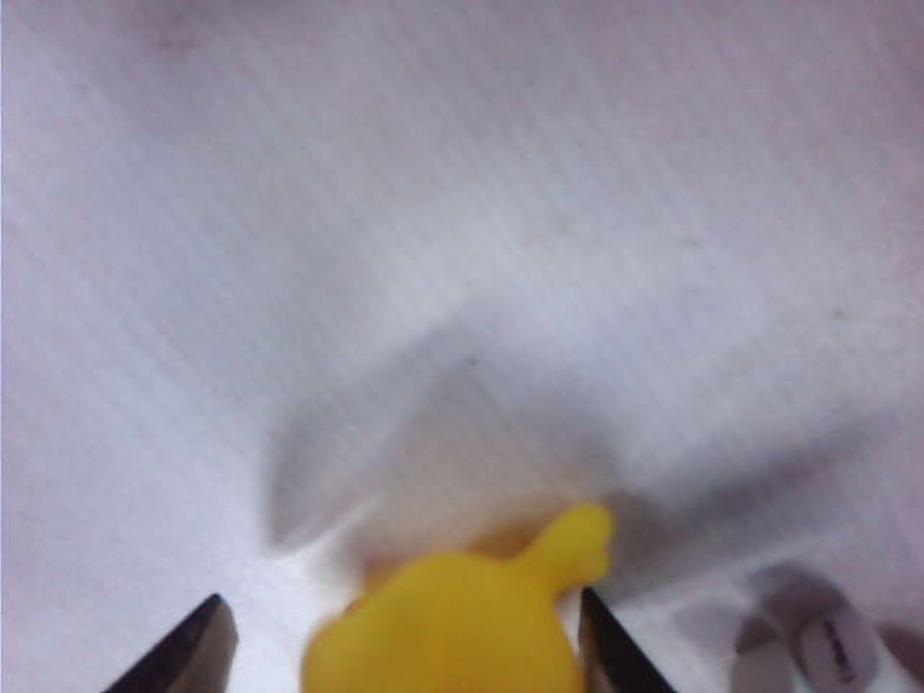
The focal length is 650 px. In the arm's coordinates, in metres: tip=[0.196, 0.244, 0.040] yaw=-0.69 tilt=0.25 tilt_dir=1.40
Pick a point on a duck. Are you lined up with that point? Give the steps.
Duck: at (455, 630)
Where the gripper would land: (408, 599)
Gap right in the image ≈ 0.008 m
Gap up in the image ≈ 0.004 m
Image right, in the arm's axes = (cos(yaw), sin(yaw)) = (cos(-0.69), sin(-0.69)) = (0.771, -0.637)
Image up, in the arm's axes = (-sin(yaw), cos(yaw)) = (0.637, 0.771)
Move = gap right × image right + gap up × image up = 0.008 × (0.771, -0.637) + 0.004 × (0.637, 0.771) = (0.009, -0.002) m
Goal = tip + move = (0.196, 0.244) + (0.009, -0.002) = (0.205, 0.242) m
Length of the move = √(0.009² + (-0.002)²) = 0.009 m
Lined up (within 0.02 m)? 0.009 < 0.02, so yes
